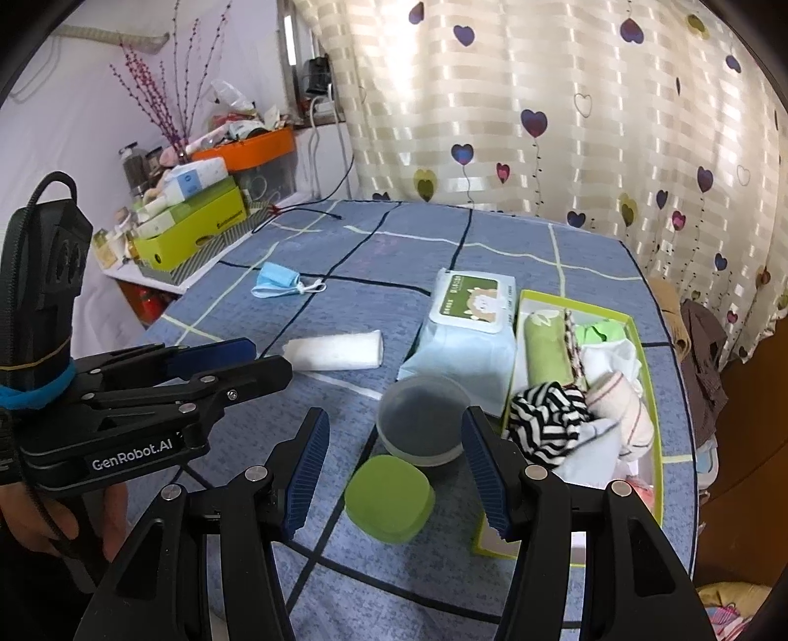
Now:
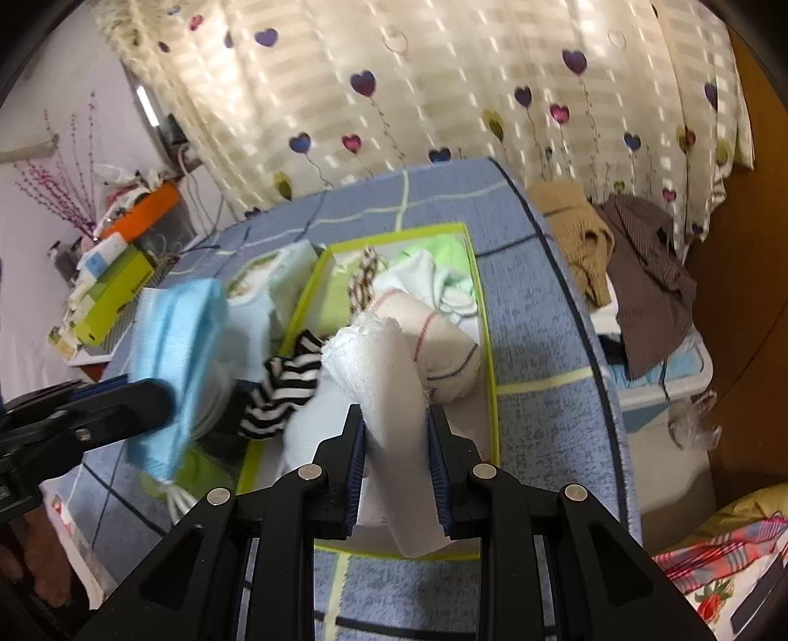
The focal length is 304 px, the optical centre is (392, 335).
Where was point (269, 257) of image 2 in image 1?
[483, 281]
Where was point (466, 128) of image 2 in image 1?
[604, 203]
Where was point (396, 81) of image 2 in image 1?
[568, 137]
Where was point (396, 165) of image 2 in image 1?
[532, 208]
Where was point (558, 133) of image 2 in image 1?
[671, 236]
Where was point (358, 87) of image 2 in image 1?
[527, 123]
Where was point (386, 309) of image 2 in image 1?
[620, 390]
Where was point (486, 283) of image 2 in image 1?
hidden
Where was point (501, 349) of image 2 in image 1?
hidden
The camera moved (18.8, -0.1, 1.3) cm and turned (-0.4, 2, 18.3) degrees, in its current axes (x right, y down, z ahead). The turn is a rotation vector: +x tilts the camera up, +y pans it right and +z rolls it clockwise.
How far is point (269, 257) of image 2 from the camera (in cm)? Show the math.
In image 1: (483, 281)
Lens distortion: too large to triangulate
Depth by eye: about 28.4 cm
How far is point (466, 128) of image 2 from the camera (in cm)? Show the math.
In image 1: (604, 203)
Lens distortion: too large to triangulate
Depth by eye: about 51.1 cm
